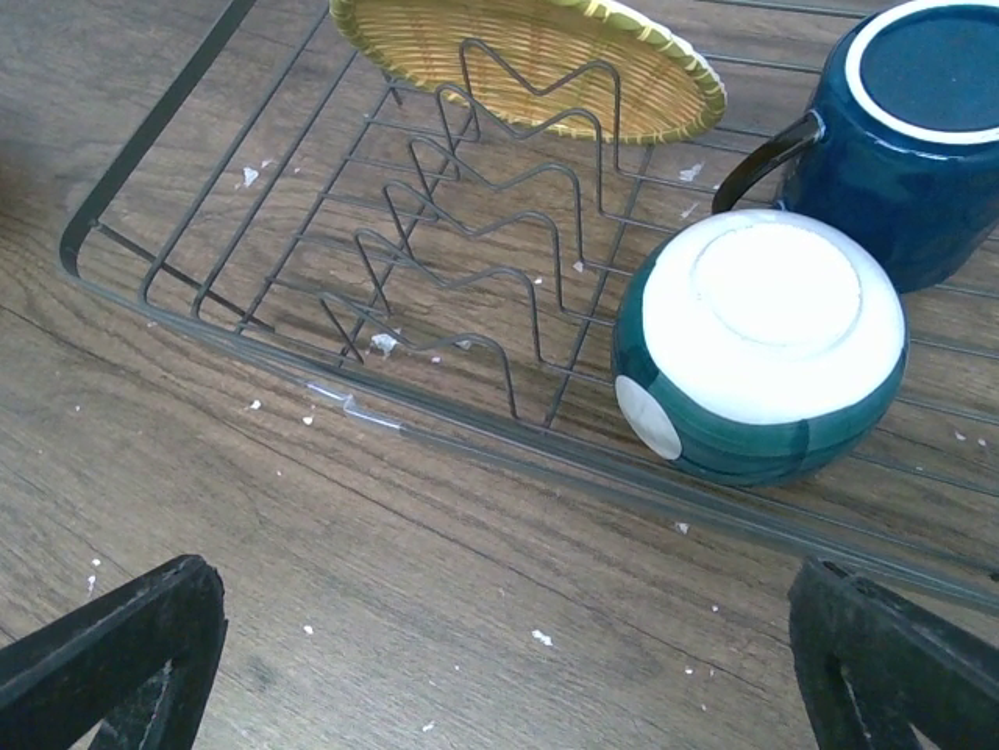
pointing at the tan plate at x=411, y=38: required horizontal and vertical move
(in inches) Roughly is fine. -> left by 2 in; up by 4 in
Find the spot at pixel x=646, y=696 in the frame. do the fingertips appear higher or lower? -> higher
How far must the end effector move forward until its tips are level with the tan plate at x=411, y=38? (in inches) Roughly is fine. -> approx. 10 in
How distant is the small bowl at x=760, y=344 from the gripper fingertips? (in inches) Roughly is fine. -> approx. 6 in
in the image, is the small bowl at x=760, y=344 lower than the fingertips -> no
